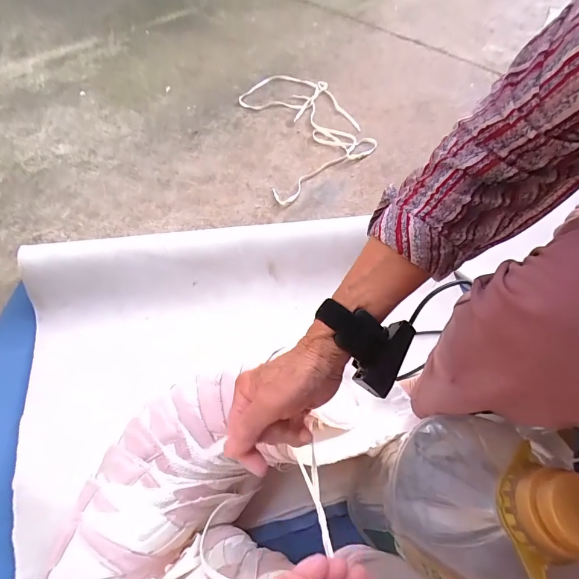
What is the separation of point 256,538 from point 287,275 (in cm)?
42.0

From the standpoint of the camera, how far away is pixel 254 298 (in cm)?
69.6

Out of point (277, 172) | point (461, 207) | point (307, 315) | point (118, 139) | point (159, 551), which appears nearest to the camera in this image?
point (461, 207)

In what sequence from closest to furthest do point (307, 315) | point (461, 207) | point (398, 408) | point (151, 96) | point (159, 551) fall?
point (461, 207)
point (159, 551)
point (398, 408)
point (307, 315)
point (151, 96)

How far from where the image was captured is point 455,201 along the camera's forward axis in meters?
0.27

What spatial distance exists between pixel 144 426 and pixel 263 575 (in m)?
0.20

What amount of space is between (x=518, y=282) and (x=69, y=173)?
1071 mm

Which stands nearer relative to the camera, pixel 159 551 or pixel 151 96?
pixel 159 551

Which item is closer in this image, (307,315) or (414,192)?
(414,192)

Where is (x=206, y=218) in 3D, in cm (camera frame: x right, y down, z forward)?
(-19.2, -16.4, 83.0)

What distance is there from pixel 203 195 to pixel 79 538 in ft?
2.33

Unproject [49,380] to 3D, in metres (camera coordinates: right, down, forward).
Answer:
(-0.402, 0.153, 0.600)

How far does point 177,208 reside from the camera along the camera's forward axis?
0.86 meters

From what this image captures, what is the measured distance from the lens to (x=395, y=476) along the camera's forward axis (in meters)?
0.31

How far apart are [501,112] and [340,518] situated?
49.9cm

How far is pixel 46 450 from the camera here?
53.2 centimetres

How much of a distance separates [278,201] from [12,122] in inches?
35.25

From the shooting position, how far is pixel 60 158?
38.58 inches

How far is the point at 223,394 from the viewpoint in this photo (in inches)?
15.90

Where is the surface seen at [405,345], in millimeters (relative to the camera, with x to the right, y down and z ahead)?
(107, 52, 329)

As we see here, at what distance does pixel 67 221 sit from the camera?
841 millimetres

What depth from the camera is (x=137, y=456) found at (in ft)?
1.29

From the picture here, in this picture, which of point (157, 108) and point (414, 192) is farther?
point (157, 108)
